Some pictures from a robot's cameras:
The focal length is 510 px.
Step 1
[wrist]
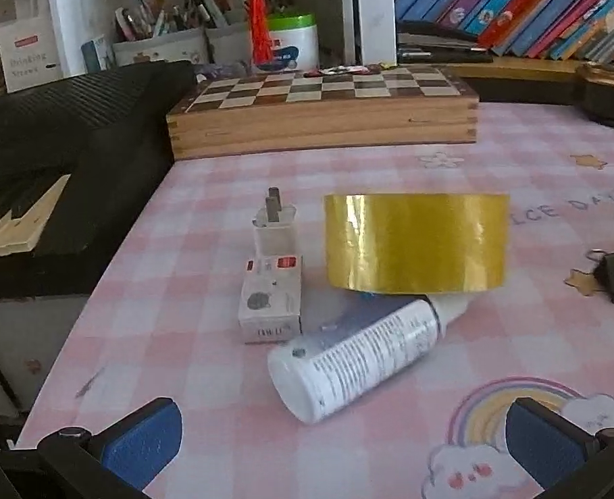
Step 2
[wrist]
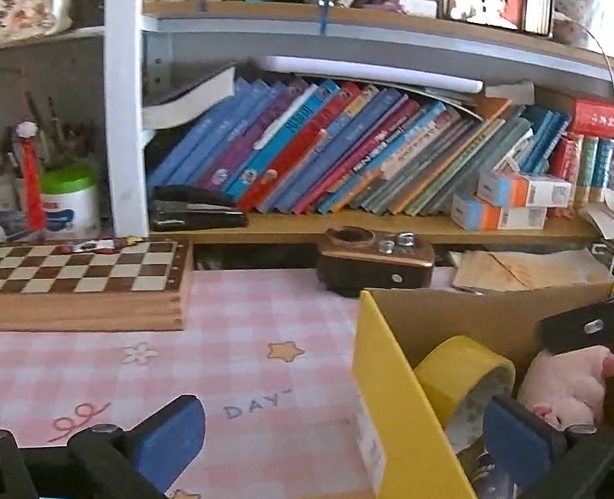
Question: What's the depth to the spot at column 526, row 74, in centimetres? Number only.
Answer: 78.1

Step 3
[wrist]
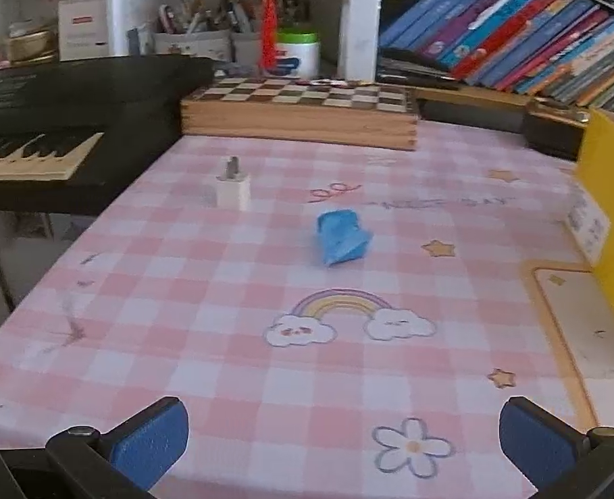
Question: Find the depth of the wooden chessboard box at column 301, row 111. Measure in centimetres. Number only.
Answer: 58.0

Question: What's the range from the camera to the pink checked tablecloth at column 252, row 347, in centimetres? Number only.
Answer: 29.5

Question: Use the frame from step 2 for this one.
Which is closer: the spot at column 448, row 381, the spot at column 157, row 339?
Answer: spot at column 448, row 381

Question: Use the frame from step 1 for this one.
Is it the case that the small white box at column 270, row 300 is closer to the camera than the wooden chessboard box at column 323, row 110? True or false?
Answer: true

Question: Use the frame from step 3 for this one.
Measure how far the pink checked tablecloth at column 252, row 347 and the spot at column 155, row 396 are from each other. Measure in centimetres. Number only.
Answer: 6.6

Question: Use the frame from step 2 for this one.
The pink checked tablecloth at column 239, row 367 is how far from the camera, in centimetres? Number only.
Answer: 45.4

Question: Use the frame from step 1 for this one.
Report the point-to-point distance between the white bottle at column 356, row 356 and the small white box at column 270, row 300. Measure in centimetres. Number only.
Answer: 7.0

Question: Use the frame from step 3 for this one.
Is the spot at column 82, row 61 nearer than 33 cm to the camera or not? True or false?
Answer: false

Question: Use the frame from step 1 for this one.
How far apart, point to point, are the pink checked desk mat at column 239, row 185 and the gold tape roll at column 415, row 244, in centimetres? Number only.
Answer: 22.6

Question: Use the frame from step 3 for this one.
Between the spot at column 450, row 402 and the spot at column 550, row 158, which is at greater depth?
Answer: spot at column 550, row 158

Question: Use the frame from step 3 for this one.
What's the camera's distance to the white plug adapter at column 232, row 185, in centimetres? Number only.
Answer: 42.9

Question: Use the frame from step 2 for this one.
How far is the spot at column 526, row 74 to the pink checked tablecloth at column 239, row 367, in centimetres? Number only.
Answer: 68.7

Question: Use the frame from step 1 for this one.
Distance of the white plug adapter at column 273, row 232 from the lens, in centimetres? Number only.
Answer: 28.8

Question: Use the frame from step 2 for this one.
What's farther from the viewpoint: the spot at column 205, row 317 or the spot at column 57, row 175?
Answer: spot at column 57, row 175

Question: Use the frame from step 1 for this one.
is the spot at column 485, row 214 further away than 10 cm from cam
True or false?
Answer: true

